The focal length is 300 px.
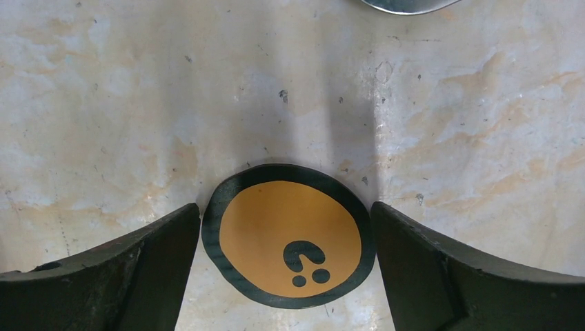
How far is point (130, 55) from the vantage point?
12.8 cm

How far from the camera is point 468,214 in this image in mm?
152

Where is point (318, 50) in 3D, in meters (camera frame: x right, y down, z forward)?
(0.011, -0.050, 0.128)

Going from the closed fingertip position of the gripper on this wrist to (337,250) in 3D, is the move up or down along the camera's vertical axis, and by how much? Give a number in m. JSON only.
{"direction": "down", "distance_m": 0.023}

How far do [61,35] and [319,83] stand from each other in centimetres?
11.2

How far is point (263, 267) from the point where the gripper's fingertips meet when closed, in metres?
0.037

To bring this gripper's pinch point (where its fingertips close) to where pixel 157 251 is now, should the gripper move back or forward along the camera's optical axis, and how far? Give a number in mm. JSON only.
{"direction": "back", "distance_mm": 48}

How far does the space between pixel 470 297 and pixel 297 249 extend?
97 mm

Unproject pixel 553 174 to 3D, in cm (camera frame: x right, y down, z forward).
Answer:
(12.8, 0.4, 14.5)

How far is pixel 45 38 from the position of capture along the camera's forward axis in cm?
12.6

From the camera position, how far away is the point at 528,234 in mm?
155

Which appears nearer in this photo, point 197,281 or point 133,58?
point 133,58

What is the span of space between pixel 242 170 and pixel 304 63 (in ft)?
0.187

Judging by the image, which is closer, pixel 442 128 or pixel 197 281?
pixel 442 128

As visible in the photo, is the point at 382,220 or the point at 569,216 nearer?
the point at 382,220

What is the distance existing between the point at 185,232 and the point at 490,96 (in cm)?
14.8

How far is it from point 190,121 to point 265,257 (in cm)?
7.9

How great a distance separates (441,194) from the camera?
148mm

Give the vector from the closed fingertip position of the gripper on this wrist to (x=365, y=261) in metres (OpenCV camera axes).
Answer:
(0.043, 0.030, 0.011)

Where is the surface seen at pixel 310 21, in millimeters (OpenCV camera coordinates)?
(8, -61, 124)

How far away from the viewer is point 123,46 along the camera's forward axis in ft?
0.417

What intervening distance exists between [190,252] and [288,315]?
0.074 meters

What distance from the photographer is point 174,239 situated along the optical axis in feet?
0.383

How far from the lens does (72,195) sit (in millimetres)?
149

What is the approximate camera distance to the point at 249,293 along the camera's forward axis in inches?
6.56
